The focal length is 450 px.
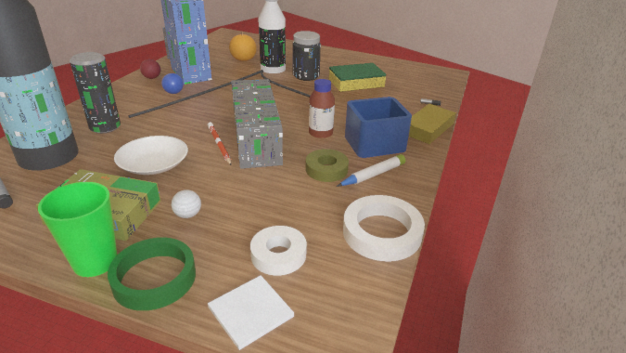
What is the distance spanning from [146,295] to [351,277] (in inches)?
9.32

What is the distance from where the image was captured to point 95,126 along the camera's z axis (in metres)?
0.83

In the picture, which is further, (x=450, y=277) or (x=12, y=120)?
(x=450, y=277)

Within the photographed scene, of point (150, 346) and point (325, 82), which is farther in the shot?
point (150, 346)

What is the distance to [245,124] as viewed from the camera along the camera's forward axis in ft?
2.40

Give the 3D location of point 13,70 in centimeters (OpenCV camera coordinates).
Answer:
(-41.0, -14.7, 65.4)

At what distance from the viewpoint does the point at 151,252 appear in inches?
23.17

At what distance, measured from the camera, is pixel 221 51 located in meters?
1.20

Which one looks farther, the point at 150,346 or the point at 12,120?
the point at 150,346

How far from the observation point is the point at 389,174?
75.9cm

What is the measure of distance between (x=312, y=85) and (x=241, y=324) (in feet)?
2.16

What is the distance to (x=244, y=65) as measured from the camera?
3.710 ft

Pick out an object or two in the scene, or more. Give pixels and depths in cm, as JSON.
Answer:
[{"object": "sponge", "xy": [357, 76], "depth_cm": 101.5}, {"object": "bowl", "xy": [150, 154], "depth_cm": 78.2}]

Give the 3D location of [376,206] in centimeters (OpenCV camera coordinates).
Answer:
(9.3, 4.4, 65.9)

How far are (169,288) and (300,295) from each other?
0.484 ft

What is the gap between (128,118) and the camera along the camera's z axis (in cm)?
89.2

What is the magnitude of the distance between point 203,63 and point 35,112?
0.40 metres

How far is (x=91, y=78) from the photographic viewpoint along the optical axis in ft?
2.56
